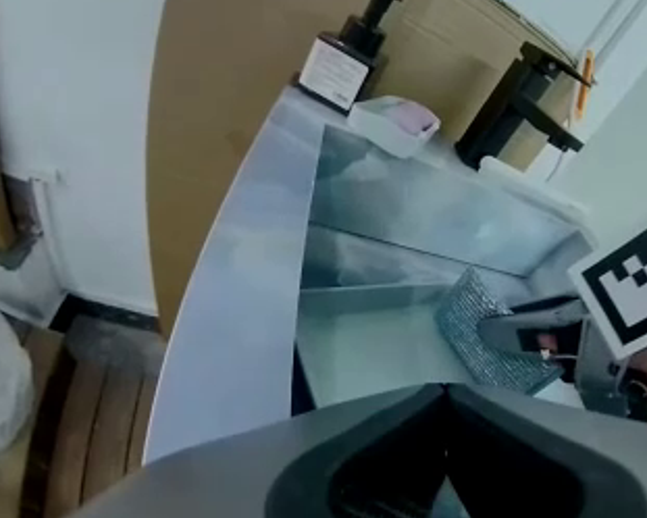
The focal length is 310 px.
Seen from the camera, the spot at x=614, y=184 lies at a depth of 0.591 m.
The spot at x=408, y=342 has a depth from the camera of 0.308 m.
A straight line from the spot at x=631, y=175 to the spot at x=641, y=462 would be 0.961 m long.
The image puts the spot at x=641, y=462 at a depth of 0.038 m.
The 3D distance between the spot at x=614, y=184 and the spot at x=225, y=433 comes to 0.979 m.
